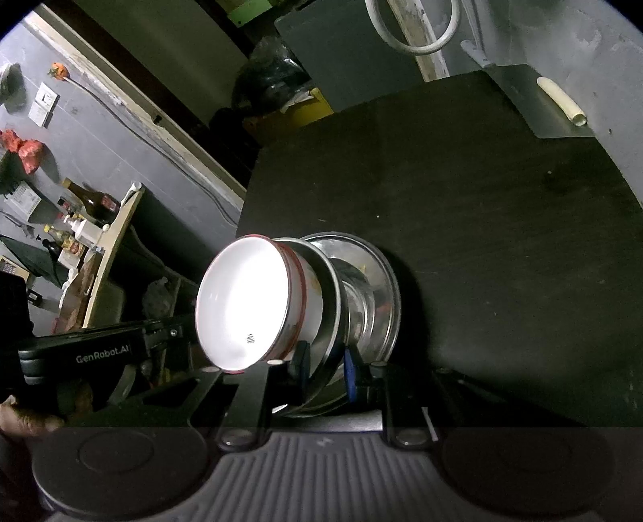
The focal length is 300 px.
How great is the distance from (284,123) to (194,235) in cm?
88.8

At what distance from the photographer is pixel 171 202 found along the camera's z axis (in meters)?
0.947

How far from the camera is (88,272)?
28.46 inches

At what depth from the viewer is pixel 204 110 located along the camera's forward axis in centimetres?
153.6

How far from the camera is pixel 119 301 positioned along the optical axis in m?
0.861

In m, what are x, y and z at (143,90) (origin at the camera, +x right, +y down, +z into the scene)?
(-0.535, -0.544, 0.612)

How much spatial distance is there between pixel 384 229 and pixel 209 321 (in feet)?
0.638

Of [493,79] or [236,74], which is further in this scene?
[236,74]

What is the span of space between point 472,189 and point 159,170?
0.922 meters

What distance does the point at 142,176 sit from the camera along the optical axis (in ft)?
2.706

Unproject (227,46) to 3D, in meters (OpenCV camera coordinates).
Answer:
(-0.602, -1.386, 1.312)

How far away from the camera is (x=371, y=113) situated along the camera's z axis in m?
0.399

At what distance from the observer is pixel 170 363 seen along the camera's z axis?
3.448ft

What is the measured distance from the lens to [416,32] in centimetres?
48.1

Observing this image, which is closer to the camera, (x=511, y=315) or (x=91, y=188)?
(x=511, y=315)

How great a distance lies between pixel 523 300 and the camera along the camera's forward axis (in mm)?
199

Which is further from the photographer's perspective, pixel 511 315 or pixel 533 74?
pixel 533 74

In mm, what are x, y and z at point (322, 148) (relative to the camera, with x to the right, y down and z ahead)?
(-7, -192, 414)

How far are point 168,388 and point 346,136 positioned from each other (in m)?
0.411

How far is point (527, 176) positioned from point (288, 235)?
0.282 meters

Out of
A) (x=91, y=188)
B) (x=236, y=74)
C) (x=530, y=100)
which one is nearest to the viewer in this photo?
(x=530, y=100)

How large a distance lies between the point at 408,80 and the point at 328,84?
302 mm

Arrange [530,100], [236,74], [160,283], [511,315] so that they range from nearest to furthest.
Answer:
[511,315] < [530,100] < [160,283] < [236,74]
